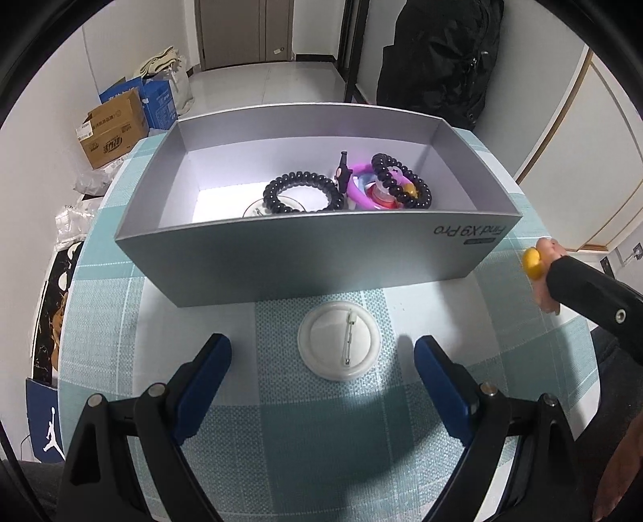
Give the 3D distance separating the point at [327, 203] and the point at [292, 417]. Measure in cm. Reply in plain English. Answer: About 13.4cm.
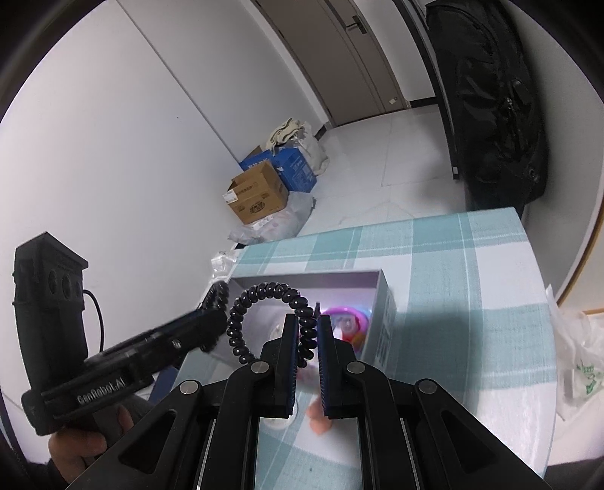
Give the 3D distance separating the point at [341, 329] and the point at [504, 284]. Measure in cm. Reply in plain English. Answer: About 16.4cm.
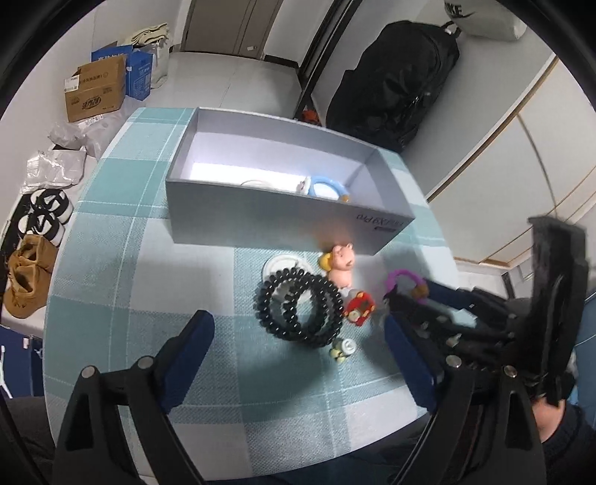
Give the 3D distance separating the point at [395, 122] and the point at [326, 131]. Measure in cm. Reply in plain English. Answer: About 36.0cm.
